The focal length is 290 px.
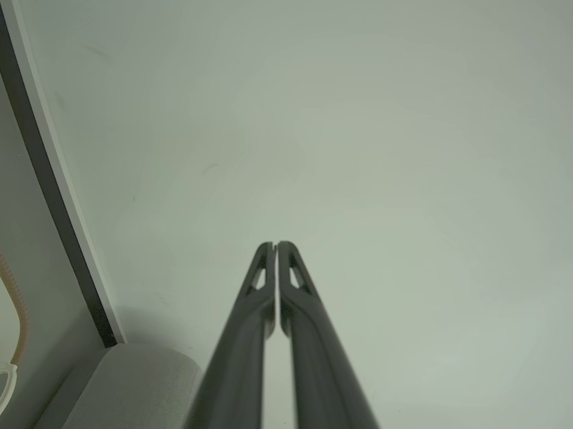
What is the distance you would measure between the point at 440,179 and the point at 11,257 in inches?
32.27

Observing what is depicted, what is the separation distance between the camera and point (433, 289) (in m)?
0.717

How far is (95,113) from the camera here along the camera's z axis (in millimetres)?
500

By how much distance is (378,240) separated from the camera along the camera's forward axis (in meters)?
0.647

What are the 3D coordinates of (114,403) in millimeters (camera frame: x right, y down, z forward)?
(-332, 366, 537)

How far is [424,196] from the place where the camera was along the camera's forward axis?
59.4 centimetres

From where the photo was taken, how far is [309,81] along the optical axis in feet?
1.581

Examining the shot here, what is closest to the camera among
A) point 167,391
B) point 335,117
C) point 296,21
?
point 296,21

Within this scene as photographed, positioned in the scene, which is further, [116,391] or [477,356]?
[477,356]

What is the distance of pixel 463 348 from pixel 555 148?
564mm

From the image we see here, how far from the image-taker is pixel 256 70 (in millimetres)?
471

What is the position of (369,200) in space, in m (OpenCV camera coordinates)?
(0.162, -0.028, 0.598)

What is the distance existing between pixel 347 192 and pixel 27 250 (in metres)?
0.642

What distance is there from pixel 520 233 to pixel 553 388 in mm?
650

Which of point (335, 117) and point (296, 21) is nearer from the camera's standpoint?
point (296, 21)

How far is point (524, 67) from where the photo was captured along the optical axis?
1.556 ft

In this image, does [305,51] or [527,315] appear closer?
[305,51]

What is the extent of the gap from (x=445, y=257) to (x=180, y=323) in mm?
684

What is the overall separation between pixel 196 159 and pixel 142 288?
39.2cm

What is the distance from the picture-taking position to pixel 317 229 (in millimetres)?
634

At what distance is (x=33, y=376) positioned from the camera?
0.552 metres

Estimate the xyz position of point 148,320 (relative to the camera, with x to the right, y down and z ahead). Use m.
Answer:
(-0.382, 0.296, 0.786)

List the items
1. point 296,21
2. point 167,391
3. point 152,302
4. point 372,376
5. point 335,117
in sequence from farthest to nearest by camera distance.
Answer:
point 372,376 > point 152,302 > point 167,391 > point 335,117 > point 296,21
